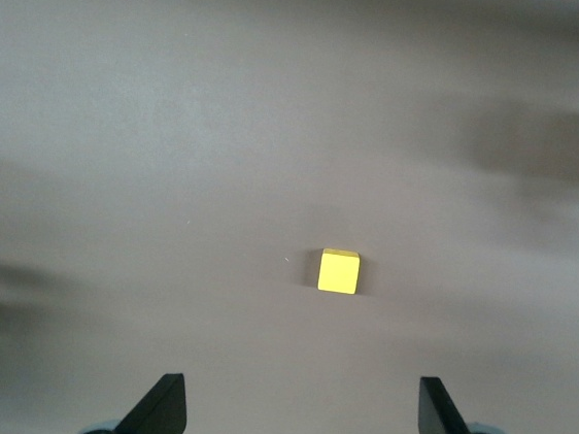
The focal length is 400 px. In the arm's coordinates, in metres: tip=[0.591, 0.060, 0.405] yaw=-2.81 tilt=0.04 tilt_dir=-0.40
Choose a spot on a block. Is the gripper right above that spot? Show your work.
Block: pixel (338, 271)
Going straight down, the gripper lands at: (328, 262)
Offset right in the image ~ 0.013 m
Offset up in the image ~ -0.013 m
Image right, in the arm's axes = (cos(yaw), sin(yaw)) = (cos(-2.81), sin(-2.81)) = (-0.946, -0.326)
Image up, in the arm's axes = (-sin(yaw), cos(yaw)) = (0.326, -0.946)
Move = offset right * image right + offset up * image up = 0.013 * (-0.946, -0.326) + (-0.013) * (0.326, -0.946) = (-0.017, 0.008) m
New position = tip + move = (0.591, 0.060) + (-0.017, 0.008) = (0.574, 0.068) m
Distance to move = sqrt((-0.017)**2 + 0.008**2) = 0.019 m
Lined up (within 0.02 m)? 0.019 < 0.02, so yes
